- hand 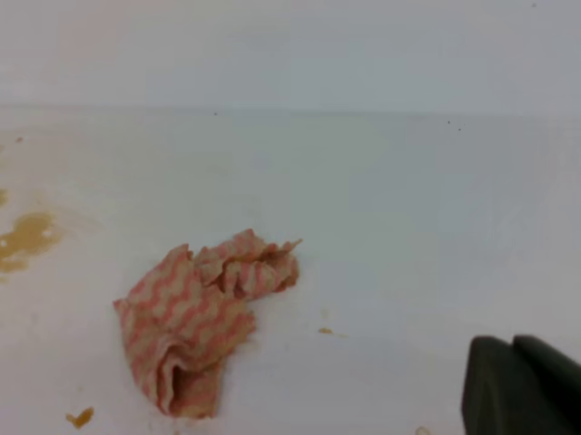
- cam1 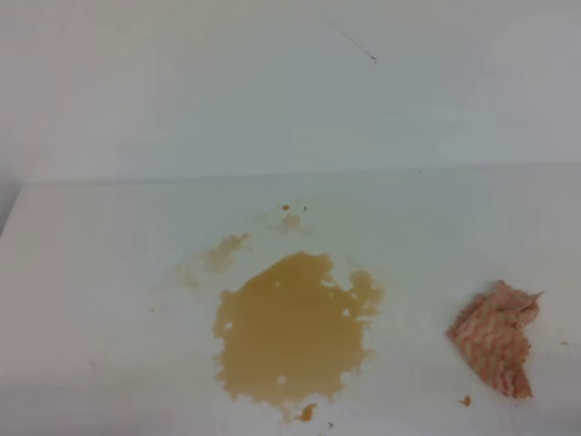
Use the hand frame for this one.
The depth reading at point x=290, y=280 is 39.3 centimetres.
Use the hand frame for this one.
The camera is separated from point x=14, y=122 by 61.1 centimetres.
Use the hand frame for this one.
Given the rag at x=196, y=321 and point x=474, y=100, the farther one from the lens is point x=474, y=100.
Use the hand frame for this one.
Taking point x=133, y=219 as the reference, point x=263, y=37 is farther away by 12.9 centimetres.
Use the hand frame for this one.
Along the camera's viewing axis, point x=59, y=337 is 35.7 centimetres out.
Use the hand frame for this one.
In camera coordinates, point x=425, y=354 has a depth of 34.8 centimetres.
